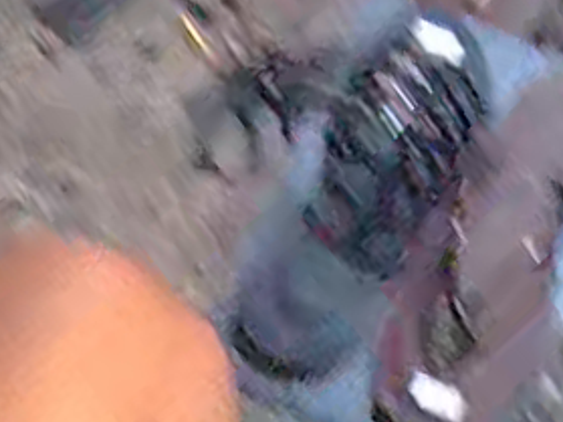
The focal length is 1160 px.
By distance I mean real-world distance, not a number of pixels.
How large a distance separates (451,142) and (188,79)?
7.29 inches

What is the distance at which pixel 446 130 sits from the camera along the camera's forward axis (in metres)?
0.628

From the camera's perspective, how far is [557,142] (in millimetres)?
661

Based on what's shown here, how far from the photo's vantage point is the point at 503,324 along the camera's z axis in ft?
2.004

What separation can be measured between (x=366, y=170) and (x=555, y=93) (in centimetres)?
13.3

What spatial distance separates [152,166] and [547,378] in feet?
0.890

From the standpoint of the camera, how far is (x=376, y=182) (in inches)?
24.65

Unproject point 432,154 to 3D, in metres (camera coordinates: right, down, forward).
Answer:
(0.082, -0.031, 0.625)

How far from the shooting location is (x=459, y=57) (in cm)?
67.7

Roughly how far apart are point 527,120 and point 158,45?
0.232 meters

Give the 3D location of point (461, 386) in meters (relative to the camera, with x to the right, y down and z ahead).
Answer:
(0.094, 0.092, 0.596)

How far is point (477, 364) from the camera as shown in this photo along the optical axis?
0.602 meters

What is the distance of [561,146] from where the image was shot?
0.662m

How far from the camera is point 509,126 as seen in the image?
65.9cm

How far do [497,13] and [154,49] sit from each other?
211 mm

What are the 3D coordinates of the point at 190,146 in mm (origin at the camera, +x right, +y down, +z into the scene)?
(-56, -40, 721)

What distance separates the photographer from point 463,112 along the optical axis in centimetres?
63.2

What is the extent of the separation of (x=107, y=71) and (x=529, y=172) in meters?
0.265
